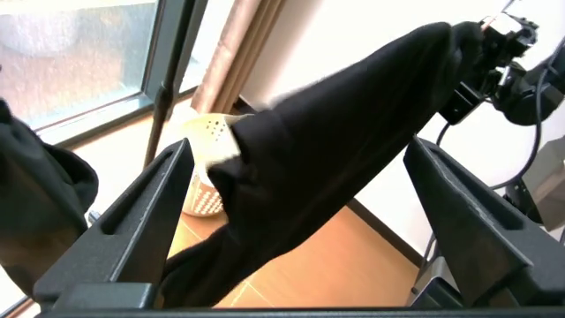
Prompt: From where this photo was taken, how far away is pixel (336, 63), in m? Reply in plain English.
Response: I'd estimate 1.38 m.

Prompt: distance camera pixel (215, 218)
Measure in m. Reply in plain English.
Response: Depth: 1.33 m.

Prompt: Which of these is closer to the viewer: pixel (252, 98) or pixel (94, 48)? Reply in plain English.
Response: The closer one is pixel (94, 48).

Prompt: which one is more distant pixel (272, 37) or pixel (89, 155)
Reply in plain English.
Response: I'd go with pixel (272, 37).

